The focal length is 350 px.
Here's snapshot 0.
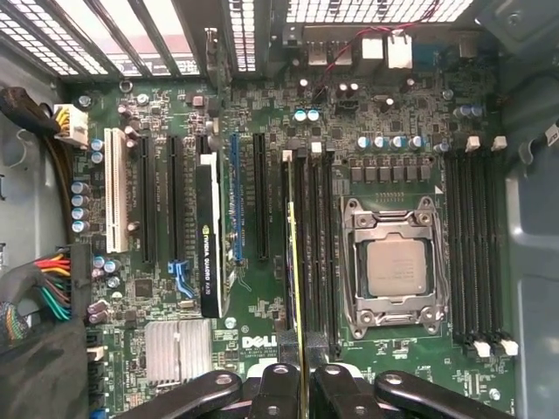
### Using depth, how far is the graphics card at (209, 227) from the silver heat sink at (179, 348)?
Somewhere around 10.8 centimetres.

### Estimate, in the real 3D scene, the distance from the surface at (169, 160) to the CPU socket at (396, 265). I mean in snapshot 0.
Looks like 18.0 centimetres.

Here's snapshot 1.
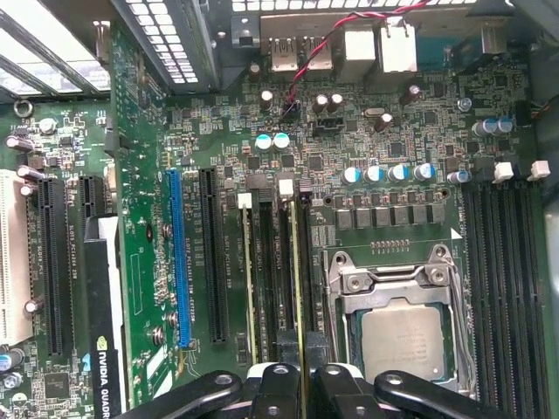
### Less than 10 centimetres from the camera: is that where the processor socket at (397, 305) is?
no

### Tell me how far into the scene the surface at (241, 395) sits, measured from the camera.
Its depth is about 10.0 centimetres.

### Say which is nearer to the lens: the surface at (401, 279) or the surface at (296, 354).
The surface at (296, 354) is nearer the lens.

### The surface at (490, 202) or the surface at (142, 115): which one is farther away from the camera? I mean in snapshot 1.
The surface at (490, 202) is more distant.

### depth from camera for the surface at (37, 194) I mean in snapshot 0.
21.9 centimetres or so.

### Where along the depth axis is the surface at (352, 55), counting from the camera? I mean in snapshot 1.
16.4 centimetres, roughly.

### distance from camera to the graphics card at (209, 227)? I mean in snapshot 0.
About 18.3 centimetres.

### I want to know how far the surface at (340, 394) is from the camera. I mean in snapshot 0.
Depth: 9.3 centimetres.

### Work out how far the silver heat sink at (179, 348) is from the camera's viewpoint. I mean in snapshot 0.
The camera is 23.8 centimetres from the silver heat sink at (179, 348).

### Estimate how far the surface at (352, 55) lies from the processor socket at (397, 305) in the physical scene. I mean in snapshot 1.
I'd say 12.9 centimetres.

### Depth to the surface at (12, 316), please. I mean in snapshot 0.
I'd say 17.7 centimetres.

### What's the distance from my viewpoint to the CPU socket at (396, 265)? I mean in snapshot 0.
That's 25.0 centimetres.

